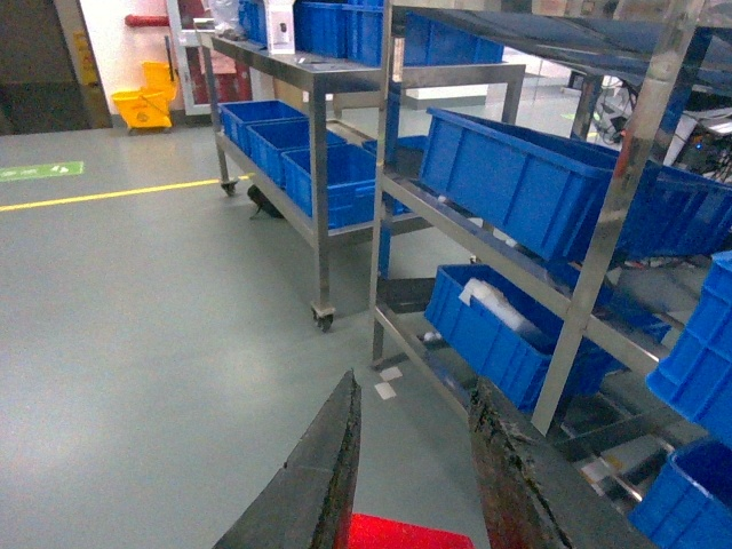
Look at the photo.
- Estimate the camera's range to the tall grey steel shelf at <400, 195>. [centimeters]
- Around 111.6 centimeters.
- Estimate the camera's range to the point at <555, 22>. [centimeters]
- Around 69.7 centimeters.
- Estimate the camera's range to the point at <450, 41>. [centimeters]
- Around 145.1 centimeters.
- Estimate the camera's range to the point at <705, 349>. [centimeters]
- Around 45.4 centimeters.
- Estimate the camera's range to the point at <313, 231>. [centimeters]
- Around 150.7 centimeters.
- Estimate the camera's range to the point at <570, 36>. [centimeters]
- Around 78.6 centimeters.
